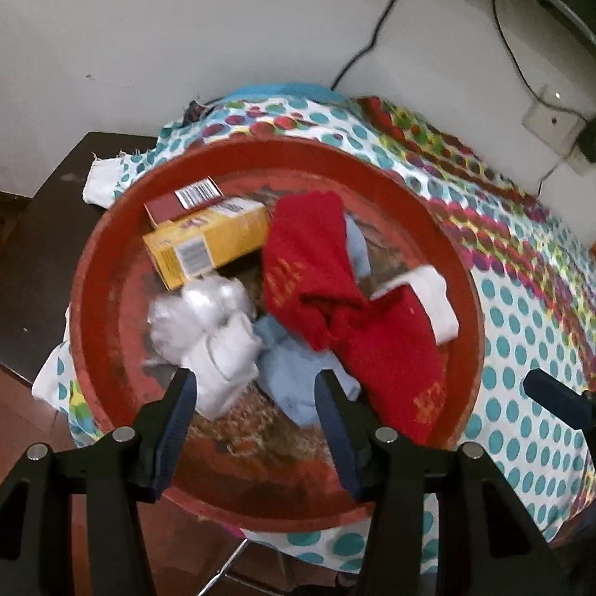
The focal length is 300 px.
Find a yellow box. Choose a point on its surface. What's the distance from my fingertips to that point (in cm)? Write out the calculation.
Where the fingertips would meet: pixel (253, 373), depth ≈ 13.1 cm
Yellow box: pixel (203, 241), depth ≈ 20.0 cm
Forward = object depth - fingertip depth = 20.0 - 13.1 = 6.9 cm
Right of the fingertips ≈ -3.4 cm
Down from the fingertips ≈ -7.0 cm
Distance = √(forward² + right² + down²) = √(6.9² + (-3.4)² + (-7.0)²) = 10.4 cm
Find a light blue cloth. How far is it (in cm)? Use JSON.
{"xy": [288, 366], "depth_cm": 18.3}
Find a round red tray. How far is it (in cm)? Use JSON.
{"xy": [249, 469], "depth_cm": 18.5}
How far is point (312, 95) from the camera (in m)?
0.33
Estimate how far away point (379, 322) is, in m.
0.18
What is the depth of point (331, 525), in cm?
13.8
